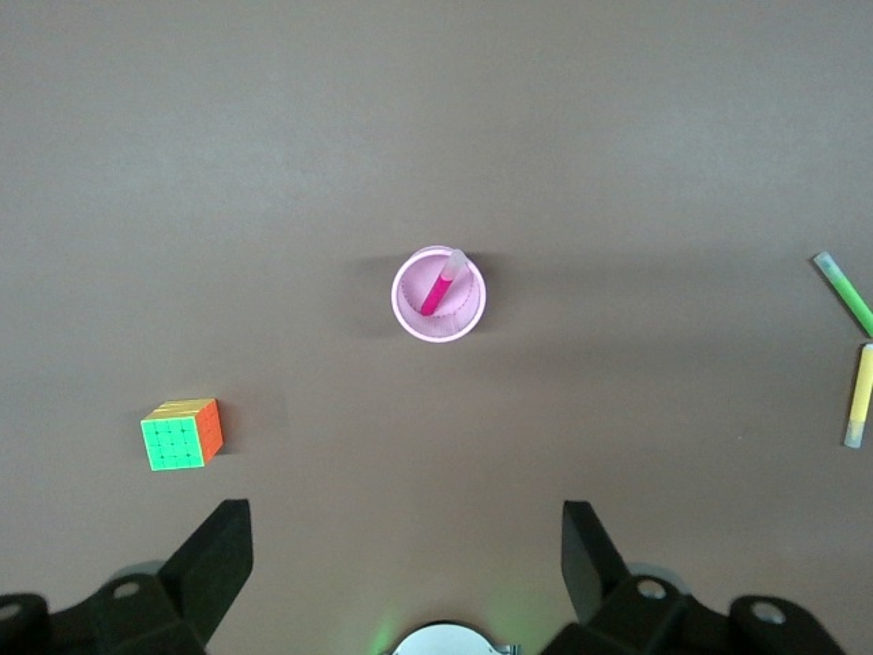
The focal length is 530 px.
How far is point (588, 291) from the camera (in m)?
0.604
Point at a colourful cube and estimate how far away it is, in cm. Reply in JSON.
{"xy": [182, 433], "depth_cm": 56.9}
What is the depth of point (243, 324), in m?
0.603
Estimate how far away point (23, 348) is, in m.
0.601
